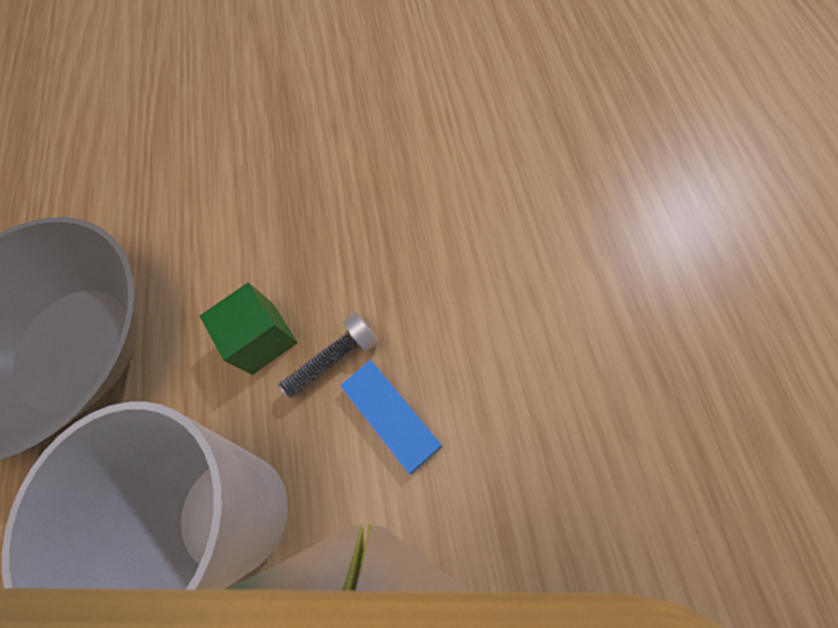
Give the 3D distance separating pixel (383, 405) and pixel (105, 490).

13.4 centimeters

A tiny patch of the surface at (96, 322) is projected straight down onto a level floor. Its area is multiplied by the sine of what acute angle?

90 deg

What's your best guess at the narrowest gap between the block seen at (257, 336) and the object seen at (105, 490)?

4.1 centimeters

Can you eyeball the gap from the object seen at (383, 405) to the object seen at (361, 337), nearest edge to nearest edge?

0.5 centimeters

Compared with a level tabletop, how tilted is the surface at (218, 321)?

0 deg

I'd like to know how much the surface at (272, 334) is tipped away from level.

89 deg

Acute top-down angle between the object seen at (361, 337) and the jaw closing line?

38 deg

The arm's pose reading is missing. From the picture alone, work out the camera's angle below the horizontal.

67 deg

